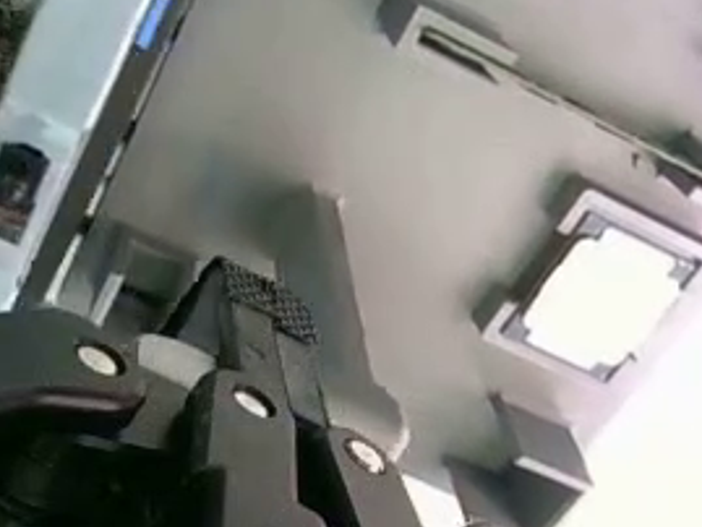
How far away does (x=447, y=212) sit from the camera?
1.249 feet

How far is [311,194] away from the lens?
1.205 feet

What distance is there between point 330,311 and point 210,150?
93mm

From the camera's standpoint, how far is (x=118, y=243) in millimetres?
361

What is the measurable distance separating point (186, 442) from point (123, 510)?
0.010 m

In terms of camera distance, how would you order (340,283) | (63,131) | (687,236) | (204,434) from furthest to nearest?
(687,236) > (340,283) > (63,131) > (204,434)

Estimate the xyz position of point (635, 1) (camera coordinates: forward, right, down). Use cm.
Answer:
(35.7, 8.8, -8.2)

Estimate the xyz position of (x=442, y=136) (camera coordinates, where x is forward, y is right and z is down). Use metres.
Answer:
(0.369, 0.030, -0.042)

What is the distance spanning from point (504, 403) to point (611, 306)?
2.22 inches

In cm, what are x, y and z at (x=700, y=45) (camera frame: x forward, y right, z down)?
(36.6, 11.1, -6.9)

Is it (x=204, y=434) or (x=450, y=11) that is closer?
(x=204, y=434)

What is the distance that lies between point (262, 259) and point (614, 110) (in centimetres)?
12.9

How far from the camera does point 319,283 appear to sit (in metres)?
0.314

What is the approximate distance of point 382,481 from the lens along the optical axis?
12.8 cm

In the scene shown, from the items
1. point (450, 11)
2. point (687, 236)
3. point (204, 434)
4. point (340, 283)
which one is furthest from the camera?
point (687, 236)

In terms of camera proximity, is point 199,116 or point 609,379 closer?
point 199,116

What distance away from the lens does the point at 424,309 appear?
0.396m

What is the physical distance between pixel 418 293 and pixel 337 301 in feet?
0.318

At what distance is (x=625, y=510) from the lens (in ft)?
1.502

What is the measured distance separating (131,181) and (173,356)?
0.236 metres

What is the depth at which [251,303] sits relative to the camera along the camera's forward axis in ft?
0.530

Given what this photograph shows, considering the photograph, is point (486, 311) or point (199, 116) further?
point (486, 311)

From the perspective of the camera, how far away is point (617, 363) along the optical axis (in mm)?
399
